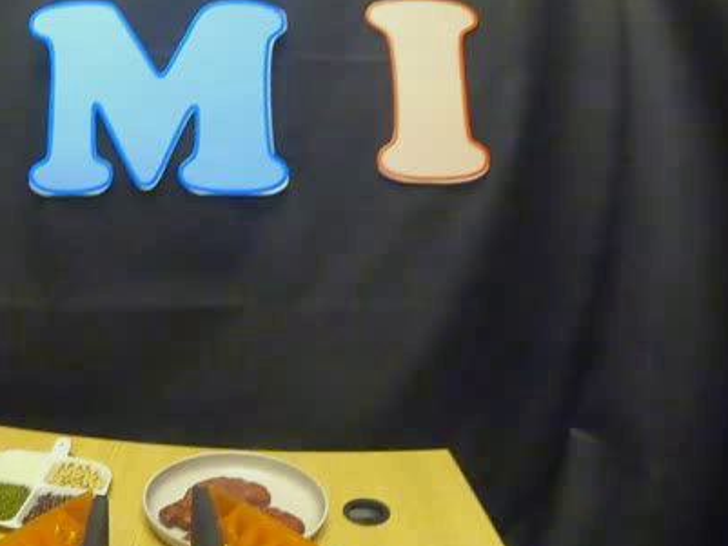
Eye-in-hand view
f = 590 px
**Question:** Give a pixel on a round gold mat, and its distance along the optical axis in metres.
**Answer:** No round gold mat in view, so I can't say.

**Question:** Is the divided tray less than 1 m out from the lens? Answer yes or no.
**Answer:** yes

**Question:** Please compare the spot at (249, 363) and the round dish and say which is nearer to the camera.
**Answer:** the round dish

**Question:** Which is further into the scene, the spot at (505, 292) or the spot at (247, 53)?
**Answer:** the spot at (505, 292)

